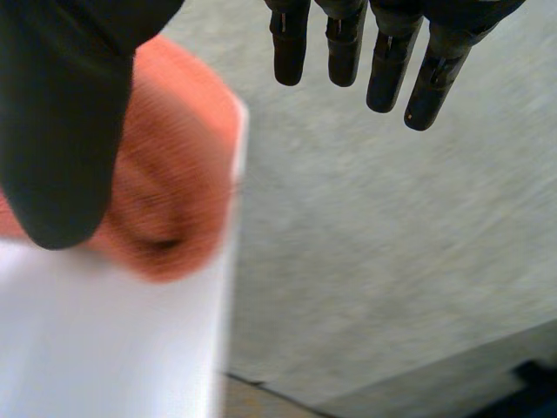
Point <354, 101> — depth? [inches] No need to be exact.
22 in.

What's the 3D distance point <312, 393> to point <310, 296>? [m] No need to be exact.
0.44 m.

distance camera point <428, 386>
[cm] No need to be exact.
105 cm.

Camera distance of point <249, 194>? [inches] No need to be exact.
25 in.

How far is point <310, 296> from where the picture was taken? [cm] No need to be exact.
80 cm.

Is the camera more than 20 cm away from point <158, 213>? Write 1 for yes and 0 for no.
0

